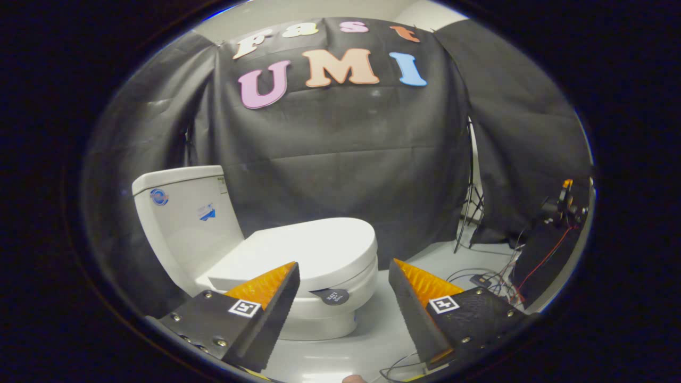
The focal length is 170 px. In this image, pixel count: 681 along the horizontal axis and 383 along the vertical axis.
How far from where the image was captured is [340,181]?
0.803 m

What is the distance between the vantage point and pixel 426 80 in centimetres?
65.7

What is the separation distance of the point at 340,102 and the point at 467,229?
1.318 m

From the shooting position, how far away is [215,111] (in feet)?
2.141

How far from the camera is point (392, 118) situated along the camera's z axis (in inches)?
28.90

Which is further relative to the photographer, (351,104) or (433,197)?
(433,197)

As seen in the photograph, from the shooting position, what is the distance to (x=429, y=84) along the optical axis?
663mm

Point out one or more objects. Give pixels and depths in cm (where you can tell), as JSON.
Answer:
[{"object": "stand", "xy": [465, 214], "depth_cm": 86.7}, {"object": "tank", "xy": [183, 218]}, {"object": "pale floor", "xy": [373, 340]}, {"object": "white toilet", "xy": [319, 314]}, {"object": "toilet lid", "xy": [313, 250]}]

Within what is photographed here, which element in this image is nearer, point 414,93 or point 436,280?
point 436,280

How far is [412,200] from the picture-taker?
0.825m

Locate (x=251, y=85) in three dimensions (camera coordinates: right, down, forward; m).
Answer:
(-0.517, -0.717, 0.658)

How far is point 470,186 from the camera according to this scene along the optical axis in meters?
0.863

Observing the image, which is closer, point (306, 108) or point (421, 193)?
point (306, 108)

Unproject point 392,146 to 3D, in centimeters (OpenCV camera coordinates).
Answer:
(22.2, -27.9, 76.4)

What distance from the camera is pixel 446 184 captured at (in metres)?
0.821

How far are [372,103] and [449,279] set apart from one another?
42.98 inches

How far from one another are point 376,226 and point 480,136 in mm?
857

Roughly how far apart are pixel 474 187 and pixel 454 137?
382 mm
